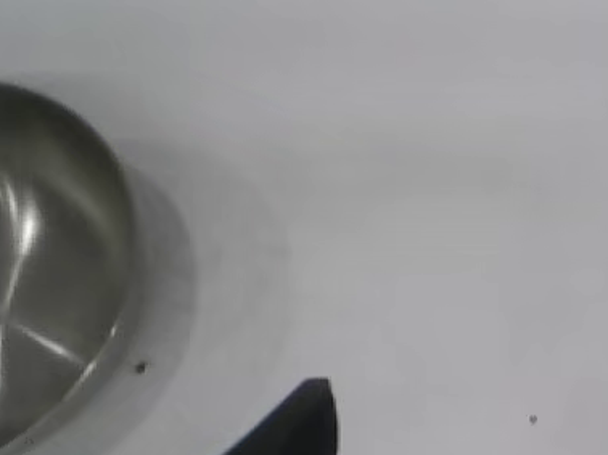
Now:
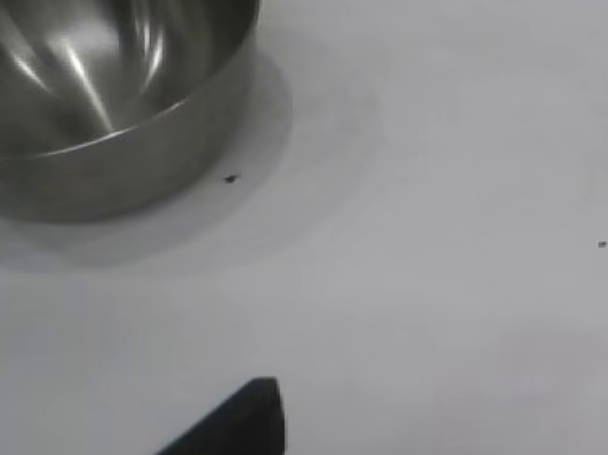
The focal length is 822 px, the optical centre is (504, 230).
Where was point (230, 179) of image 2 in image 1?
[141, 367]
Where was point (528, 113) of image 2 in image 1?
[441, 246]
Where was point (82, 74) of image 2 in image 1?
out of view
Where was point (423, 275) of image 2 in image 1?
out of view
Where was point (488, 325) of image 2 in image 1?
out of view
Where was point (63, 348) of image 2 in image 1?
out of view
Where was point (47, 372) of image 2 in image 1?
out of view
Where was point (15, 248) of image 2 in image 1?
out of view
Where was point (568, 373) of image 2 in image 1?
out of view
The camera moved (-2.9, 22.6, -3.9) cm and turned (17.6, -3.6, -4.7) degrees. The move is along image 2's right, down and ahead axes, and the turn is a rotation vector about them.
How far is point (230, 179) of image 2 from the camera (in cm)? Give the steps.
Same point in image 1: (141, 367)
Lens distortion: small
With the camera's turn undone = (141, 367) rotated by (-17.6, 3.6, 4.7) degrees = (148, 610)
Parallax in y = 610 − 179 = 431 px
Pixels from centre = 610 − 230 = 380 px
Depth = (focal length × move down − pixels from centre × move ahead) / parallax = (822 × 22.6 − 380 × (-3.9)) / 431 = (18577.2 − (-1482)) / 431 = 20059.2 / 431 = 46.5 cm
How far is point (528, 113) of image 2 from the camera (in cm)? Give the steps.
Same point in image 1: (441, 246)
Lens distortion: small
With the camera's turn undone = (441, 246) rotated by (-17.6, 3.6, 4.7) degrees = (479, 504)
Parallax in y = 504 − 113 = 391 px
Pixels from centre = 504 − 230 = 274 px
Depth = (focal length × move down − pixels from centre × move ahead) / parallax = (822 × 22.6 − 274 × (-3.9)) / 391 = (18577.2 − (-1068.6)) / 391 = 19645.8 / 391 = 50.2 cm
